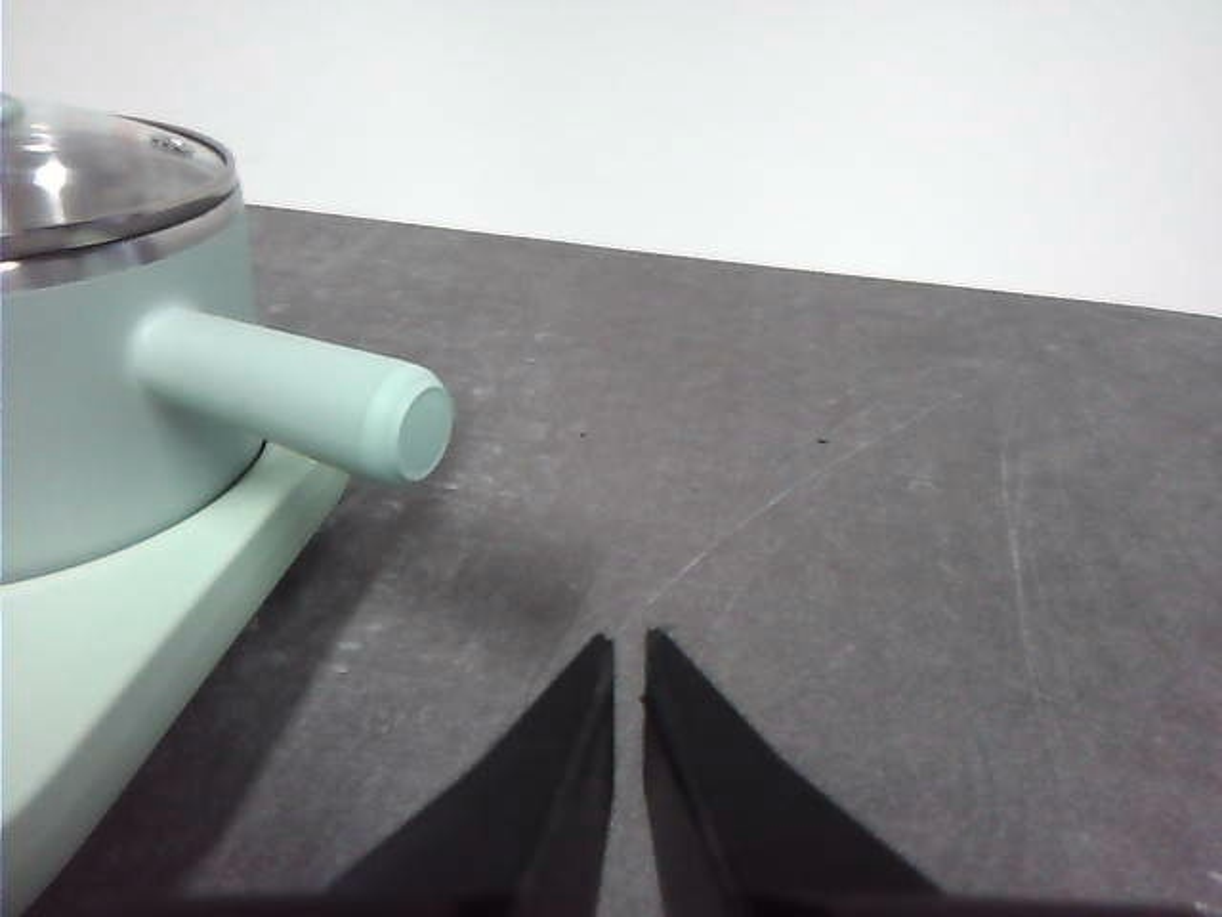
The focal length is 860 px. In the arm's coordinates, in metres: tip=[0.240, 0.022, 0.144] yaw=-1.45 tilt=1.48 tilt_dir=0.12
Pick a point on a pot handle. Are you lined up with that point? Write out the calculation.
Pot handle: at (371, 415)
Where the gripper would land if lowered vertically: below the image
Gap right in the image ≈ -0.060 m
Gap up in the image ≈ 0.091 m
Image right, in the arm's axes = (cos(yaw), sin(yaw)) = (cos(-1.45), sin(-1.45)) = (0.121, -0.993)
Image up, in the arm's axes = (-sin(yaw), cos(yaw)) = (0.993, 0.121)
Move = gap right × image right + gap up × image up = -0.060 × (0.121, -0.993) + 0.091 × (0.993, 0.121) = (0.083, 0.071) m
Target = tip + move = (0.240, 0.022) + (0.083, 0.071) = (0.323, 0.093) m
Length of the move = √(0.083² + 0.071²) = 0.109 m
Lined up (within 0.02 m)? 0.109 ≥ 0.02, so no
